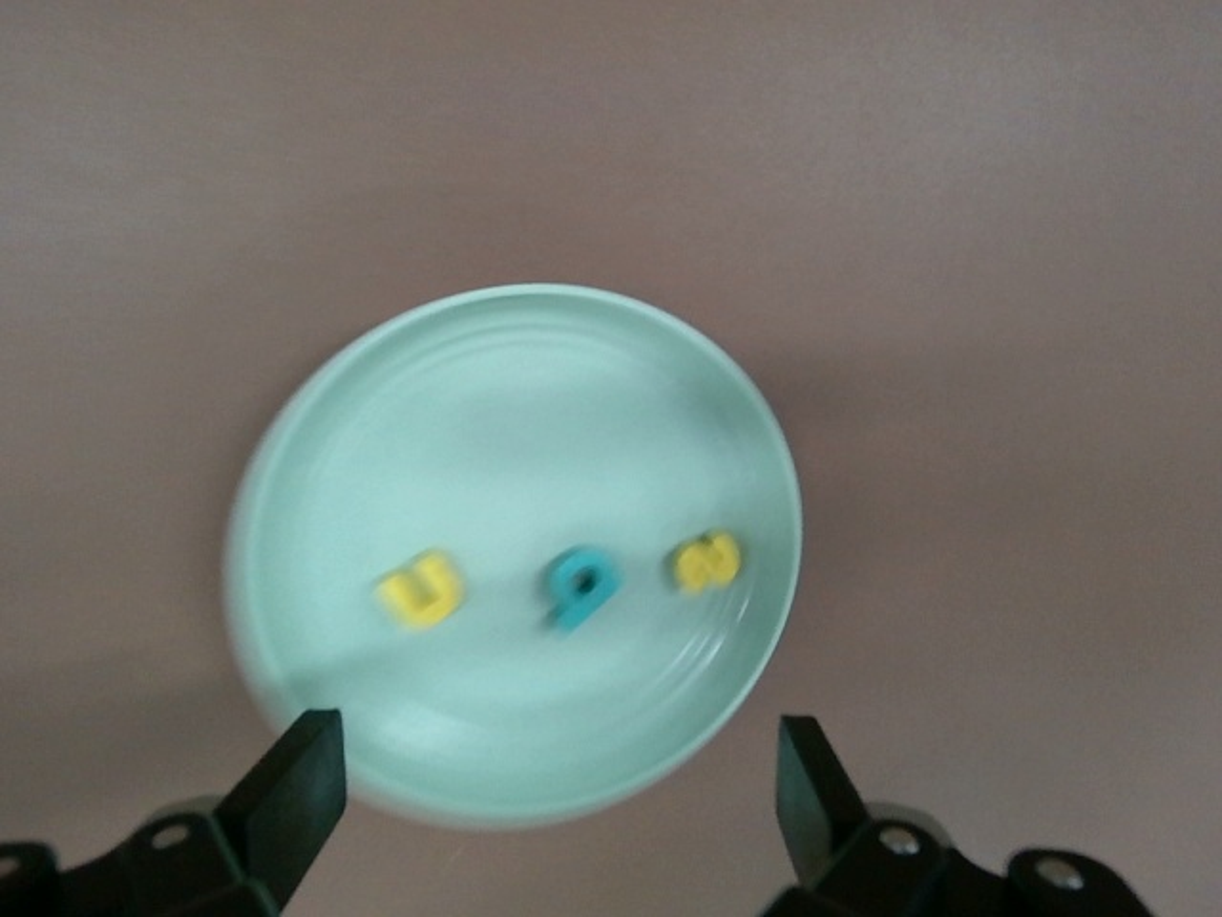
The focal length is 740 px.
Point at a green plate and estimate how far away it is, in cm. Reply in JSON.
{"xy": [506, 428], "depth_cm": 26.7}
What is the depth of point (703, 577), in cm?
29.4
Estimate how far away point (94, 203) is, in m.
0.23
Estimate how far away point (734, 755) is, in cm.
33.0
